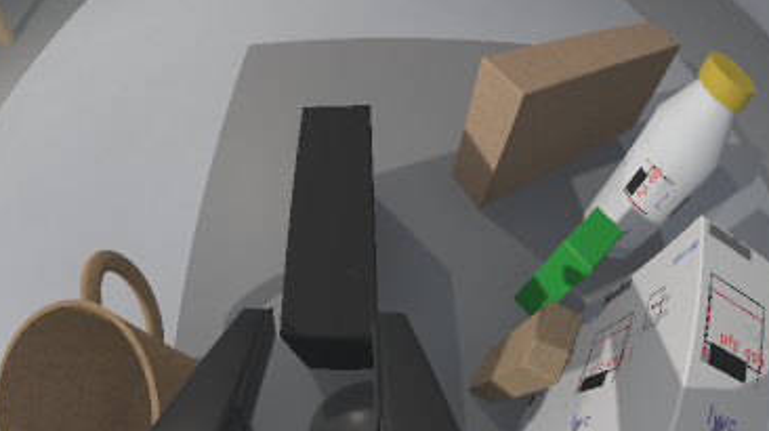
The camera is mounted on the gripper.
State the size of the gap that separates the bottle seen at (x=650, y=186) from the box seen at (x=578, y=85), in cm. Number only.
4
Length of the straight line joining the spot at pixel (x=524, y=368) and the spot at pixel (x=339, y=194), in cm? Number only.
10
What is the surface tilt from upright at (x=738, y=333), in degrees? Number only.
90
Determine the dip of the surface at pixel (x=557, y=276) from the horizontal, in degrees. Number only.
90
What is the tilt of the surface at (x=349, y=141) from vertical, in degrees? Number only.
90
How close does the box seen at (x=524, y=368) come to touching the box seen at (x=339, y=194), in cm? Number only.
5
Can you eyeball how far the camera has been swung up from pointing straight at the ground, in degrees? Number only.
32
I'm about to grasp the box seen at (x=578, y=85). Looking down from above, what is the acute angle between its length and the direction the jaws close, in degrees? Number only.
27
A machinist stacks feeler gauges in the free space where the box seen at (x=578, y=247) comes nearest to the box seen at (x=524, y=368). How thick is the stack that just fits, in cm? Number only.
3
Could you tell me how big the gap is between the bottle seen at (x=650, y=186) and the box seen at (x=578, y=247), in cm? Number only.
4
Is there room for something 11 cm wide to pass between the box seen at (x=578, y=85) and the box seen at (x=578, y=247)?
No
